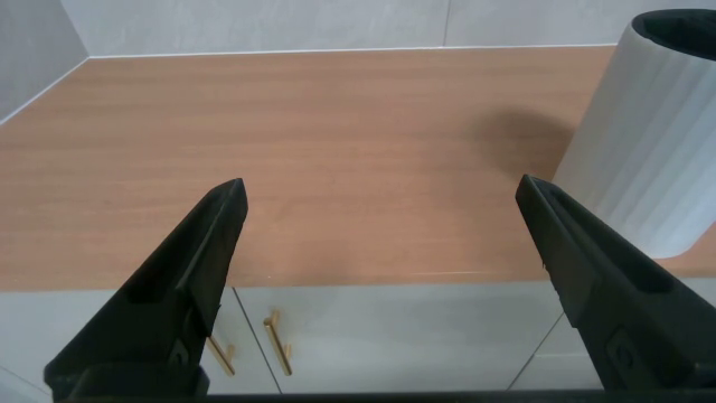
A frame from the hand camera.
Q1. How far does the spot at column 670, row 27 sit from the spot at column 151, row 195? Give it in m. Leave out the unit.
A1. 0.570

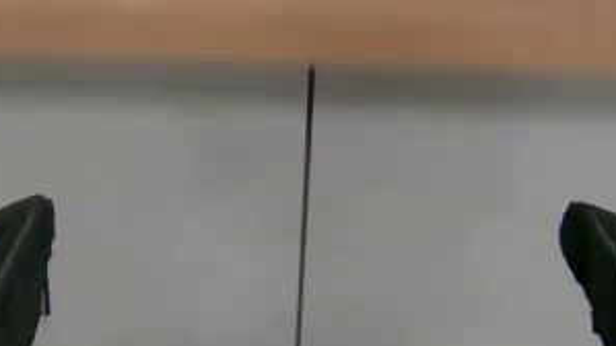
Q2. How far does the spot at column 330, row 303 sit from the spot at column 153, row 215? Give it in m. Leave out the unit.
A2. 0.115

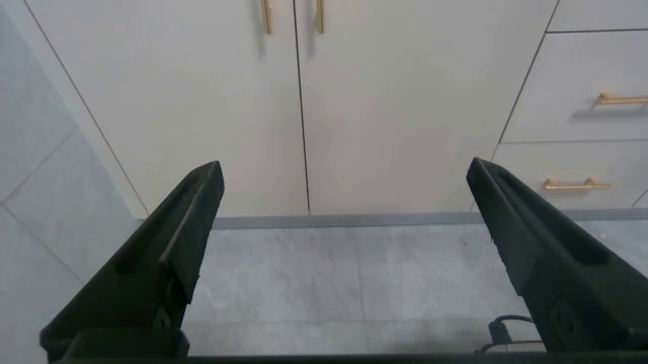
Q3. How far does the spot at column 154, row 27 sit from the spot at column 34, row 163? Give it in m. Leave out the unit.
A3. 0.303

